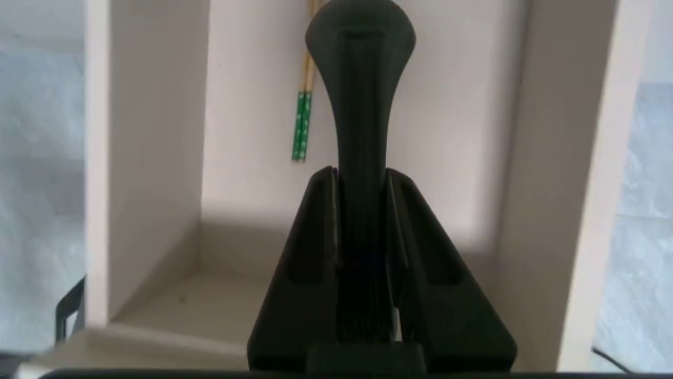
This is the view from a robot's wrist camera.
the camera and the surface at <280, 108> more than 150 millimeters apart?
Yes.
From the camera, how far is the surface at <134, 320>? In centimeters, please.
26.3
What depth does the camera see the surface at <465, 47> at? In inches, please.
12.9
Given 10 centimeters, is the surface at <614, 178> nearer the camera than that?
No.
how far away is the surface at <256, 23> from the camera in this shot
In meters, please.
0.345
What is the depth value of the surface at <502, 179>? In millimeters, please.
330
